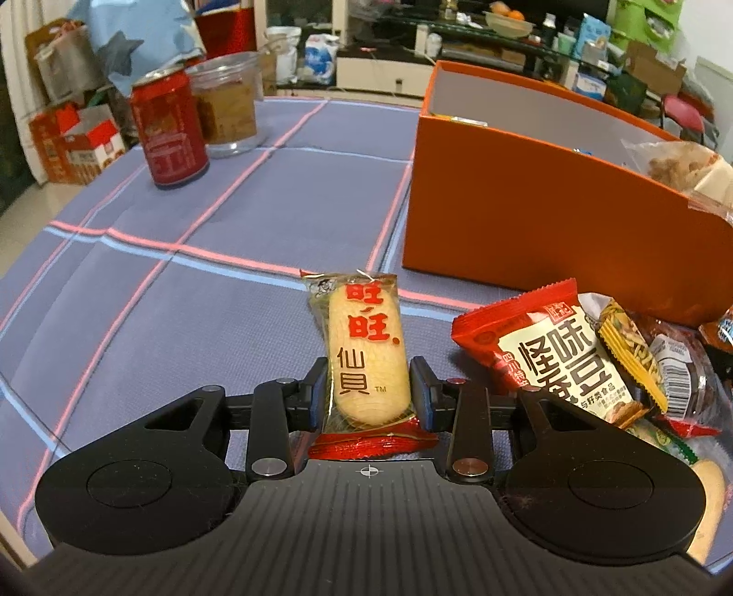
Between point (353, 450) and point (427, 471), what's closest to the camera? point (427, 471)
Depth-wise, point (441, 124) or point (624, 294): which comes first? point (441, 124)
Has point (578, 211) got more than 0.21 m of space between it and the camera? no
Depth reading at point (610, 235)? 0.156 m
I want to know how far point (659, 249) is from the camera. 0.150 m
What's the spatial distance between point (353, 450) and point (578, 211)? 0.156 m
